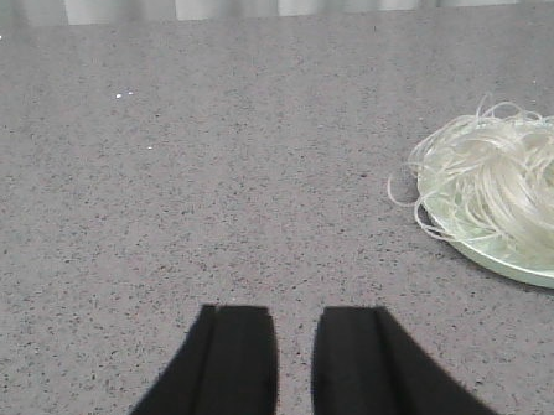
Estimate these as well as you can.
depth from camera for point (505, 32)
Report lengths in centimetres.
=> I'd estimate 69.4 centimeters.
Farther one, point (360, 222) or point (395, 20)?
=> I think point (395, 20).
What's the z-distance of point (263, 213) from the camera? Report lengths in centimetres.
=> Estimated at 46.4 centimeters.
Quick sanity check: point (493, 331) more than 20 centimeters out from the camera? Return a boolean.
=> True
